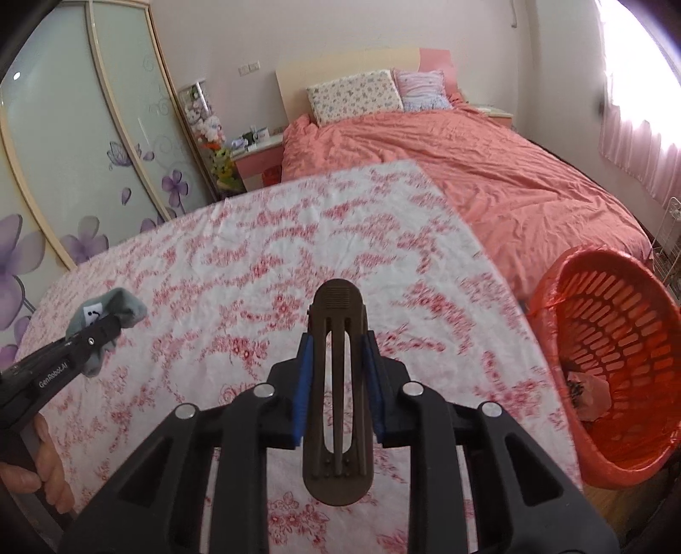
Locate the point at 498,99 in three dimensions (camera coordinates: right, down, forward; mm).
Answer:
(1628, -1819, 1823)

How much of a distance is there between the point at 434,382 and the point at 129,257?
52.2 cm

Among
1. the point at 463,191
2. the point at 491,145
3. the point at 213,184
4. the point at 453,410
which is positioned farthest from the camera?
the point at 213,184

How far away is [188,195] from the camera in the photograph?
1.749m

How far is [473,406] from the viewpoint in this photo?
0.447ft

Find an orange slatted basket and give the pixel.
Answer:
[617, 354]

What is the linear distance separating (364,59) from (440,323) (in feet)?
7.230

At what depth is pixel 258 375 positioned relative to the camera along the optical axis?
18.2 cm

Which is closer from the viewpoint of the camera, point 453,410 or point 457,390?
point 453,410

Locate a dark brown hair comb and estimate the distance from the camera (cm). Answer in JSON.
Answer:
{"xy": [338, 383], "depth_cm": 10.5}

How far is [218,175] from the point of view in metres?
1.942

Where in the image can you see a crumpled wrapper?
(588, 393)

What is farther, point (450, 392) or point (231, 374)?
point (231, 374)

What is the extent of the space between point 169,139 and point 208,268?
1963 mm

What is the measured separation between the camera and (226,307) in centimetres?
23.8

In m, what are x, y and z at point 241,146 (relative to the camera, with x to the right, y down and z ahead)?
(-0.749, -1.011, 1.729)

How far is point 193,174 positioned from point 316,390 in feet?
7.591

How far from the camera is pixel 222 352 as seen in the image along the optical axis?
20.1cm

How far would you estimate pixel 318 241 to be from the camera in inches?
11.04

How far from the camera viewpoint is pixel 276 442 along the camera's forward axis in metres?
0.063
